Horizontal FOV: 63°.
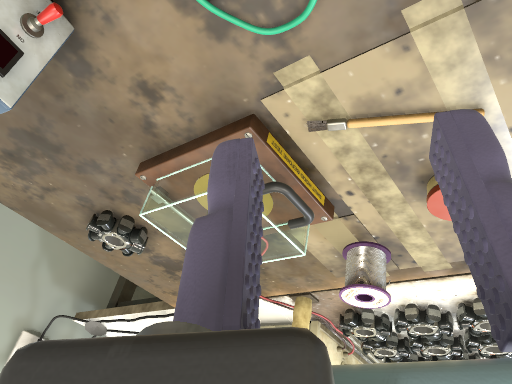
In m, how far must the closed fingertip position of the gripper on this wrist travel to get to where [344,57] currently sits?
0.244

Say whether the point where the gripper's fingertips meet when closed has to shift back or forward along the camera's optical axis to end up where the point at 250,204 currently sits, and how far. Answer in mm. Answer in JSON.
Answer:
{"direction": "back", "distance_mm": 20}

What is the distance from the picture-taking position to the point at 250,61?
352 millimetres

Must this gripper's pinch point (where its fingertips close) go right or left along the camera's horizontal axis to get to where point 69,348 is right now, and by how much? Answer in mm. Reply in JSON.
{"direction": "left", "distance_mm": 19}

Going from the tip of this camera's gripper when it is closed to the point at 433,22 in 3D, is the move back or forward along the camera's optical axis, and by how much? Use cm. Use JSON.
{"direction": "forward", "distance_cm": 17.5}

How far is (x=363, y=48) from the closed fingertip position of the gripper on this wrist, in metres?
0.241

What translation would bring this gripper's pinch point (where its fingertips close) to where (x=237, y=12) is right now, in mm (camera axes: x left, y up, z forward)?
(15, 126, 200)

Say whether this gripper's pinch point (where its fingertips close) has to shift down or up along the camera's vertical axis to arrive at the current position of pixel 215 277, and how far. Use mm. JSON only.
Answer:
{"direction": "down", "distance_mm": 26}

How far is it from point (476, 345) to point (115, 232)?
581 mm

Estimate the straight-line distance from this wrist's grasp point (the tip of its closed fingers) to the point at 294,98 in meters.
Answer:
0.265

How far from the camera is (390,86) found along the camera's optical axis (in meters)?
0.342

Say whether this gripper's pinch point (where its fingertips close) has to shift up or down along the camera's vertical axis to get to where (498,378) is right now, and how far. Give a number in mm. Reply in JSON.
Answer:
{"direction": "down", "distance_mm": 32}

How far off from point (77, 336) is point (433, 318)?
3.048ft

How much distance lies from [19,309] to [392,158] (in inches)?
39.68

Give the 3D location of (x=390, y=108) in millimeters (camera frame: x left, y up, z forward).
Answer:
(-115, 71, 360)

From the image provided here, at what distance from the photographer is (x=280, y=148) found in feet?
1.371

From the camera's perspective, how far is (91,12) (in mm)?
344

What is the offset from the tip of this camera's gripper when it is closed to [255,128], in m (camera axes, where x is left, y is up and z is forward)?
(0.002, 0.049, 0.272)

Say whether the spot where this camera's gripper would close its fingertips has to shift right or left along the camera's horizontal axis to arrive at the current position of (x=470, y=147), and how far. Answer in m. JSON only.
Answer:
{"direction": "right", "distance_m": 0.046}

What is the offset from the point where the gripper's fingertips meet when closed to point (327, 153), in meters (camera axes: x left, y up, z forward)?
(-0.070, 0.029, 0.299)
